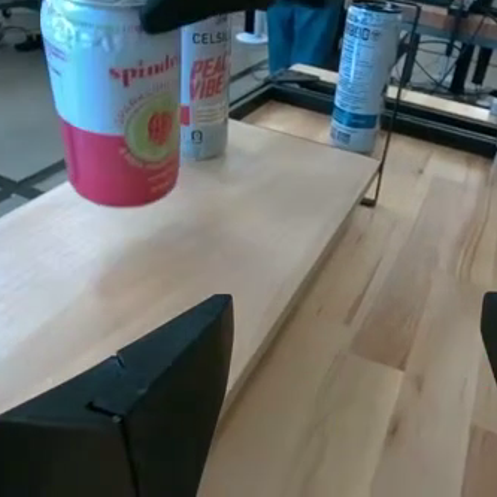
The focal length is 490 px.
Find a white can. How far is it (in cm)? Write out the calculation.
Location: (372, 24)
Endpoints: (340, 72), (388, 79)
Apparent size = sqrt((388 - 340)**2 + (79 - 72)**2) = 49 px
Real size ~ 5.3 cm
Depth = focal length * real size / apparent size = 490 * 5.3 / 49 = 53.0 cm
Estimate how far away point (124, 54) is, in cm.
22.4
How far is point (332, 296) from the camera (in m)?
0.355
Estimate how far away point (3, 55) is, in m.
3.126
